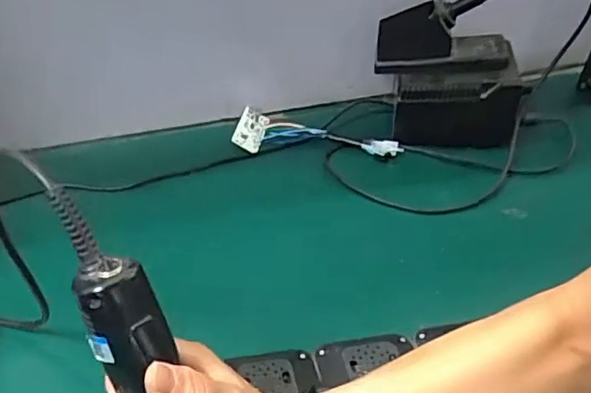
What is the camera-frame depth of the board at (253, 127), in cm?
73.7
